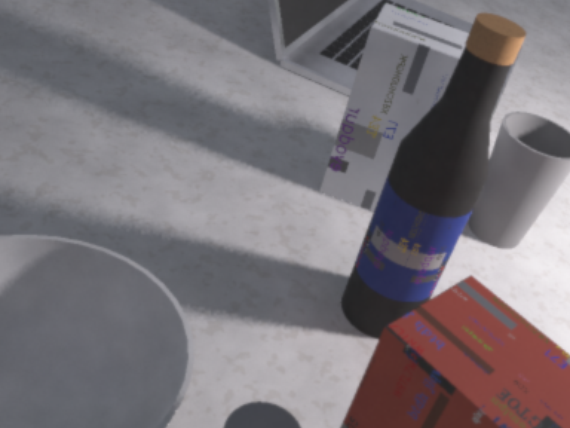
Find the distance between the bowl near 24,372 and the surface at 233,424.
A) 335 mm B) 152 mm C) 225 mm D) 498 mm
B
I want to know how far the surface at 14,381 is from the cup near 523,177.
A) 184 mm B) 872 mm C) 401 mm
C
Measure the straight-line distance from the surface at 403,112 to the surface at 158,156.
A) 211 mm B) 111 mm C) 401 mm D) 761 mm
A
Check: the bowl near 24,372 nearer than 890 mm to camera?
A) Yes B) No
A
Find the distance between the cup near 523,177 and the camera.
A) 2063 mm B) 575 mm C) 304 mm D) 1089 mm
B
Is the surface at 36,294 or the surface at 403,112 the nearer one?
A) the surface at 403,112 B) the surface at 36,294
B
